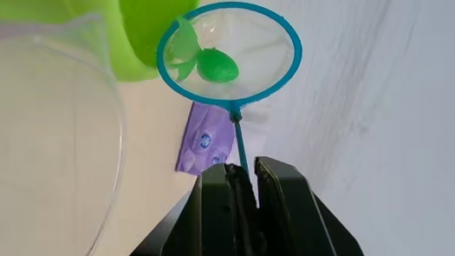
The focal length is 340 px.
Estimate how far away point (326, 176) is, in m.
0.659
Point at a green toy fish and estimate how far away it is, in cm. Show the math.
Position in the image: (216, 66)
Opposite edges: (180, 81), (207, 49)
Span in the image = √((207 - 180)² + (81 - 49)²) = 42 px
Actual span ≈ 2.3 cm
Depth = focal length · actual span / span in the image = 340 · 2.3 / 42 = 18.6 cm
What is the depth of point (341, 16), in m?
0.565
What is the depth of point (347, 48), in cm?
58.5
